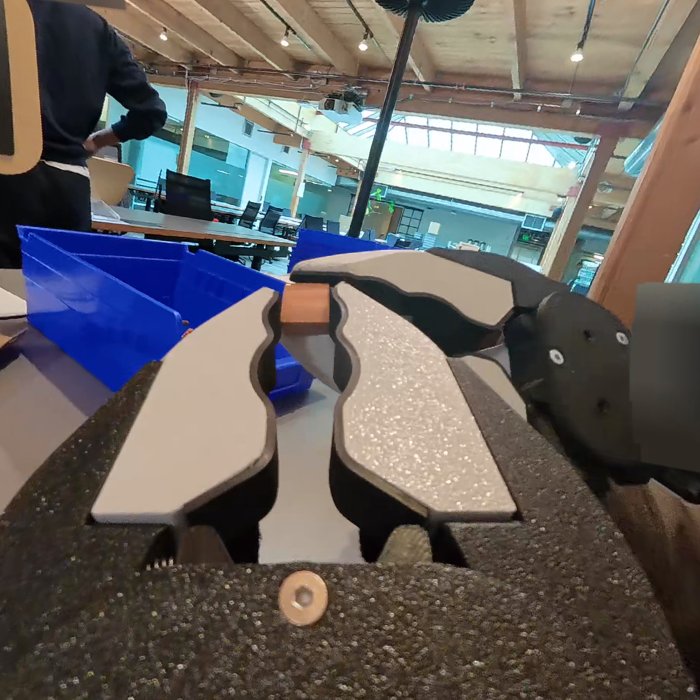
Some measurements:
<question>The spot at pixel (177, 195) vs the spot at pixel (660, 492), which is nearer the lens?</question>
<answer>the spot at pixel (660, 492)</answer>
<question>Guess how far the spot at pixel (671, 167) is from the lens. Use m.</question>
<answer>about 1.463m</answer>
<question>How far from the camera would you say the spot at pixel (24, 571) is, in m?</question>
<answer>about 0.054m</answer>
<question>please estimate depth for the spot at pixel (93, 271)
Use m.</question>
<answer>about 0.305m</answer>
<question>What's the camera depth reading for the spot at pixel (250, 476), in m?</question>
<answer>about 0.069m</answer>
<question>Give the 3D distance separating the spot at pixel (176, 325) and the spot at pixel (250, 476). Use m.</question>
<answer>about 0.218m</answer>
<question>camera to the spot at pixel (176, 325) distance pls
Use m.</question>
<answer>about 0.259m</answer>
<question>Please determine how far apart the spot at pixel (660, 492) and the spot at pixel (671, 167) are. Use m.</question>
<answer>about 1.624m</answer>
